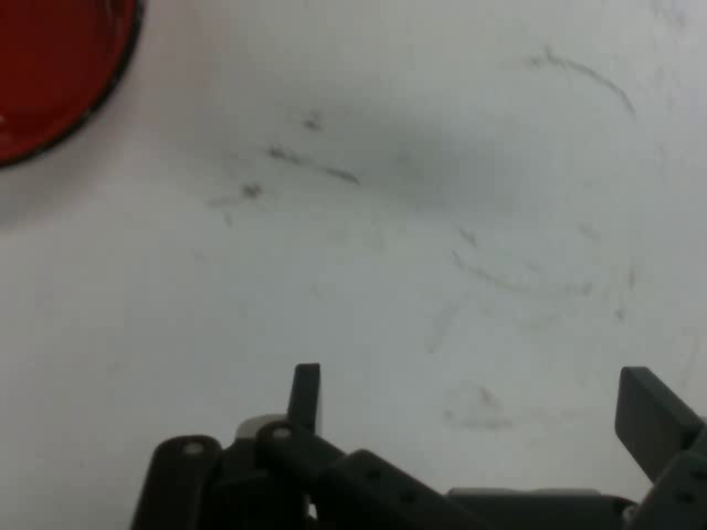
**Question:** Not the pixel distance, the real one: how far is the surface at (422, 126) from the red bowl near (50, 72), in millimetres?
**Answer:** 181 millimetres.

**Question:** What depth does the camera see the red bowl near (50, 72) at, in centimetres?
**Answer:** 32.3 centimetres.

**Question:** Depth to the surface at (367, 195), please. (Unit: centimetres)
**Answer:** 33.4 centimetres.

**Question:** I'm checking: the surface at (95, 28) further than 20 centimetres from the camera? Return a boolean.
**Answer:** True

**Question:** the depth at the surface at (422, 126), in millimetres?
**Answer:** 332 millimetres.

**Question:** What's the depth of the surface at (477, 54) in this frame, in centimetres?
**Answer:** 33.0 centimetres.

